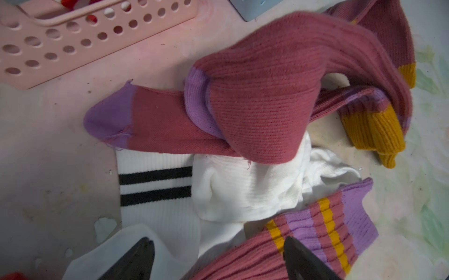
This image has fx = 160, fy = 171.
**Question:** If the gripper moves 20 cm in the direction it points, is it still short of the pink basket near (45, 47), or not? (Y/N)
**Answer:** N

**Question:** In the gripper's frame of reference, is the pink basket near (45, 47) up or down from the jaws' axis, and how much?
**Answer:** 10.0 cm up

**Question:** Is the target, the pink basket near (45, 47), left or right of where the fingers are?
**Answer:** left

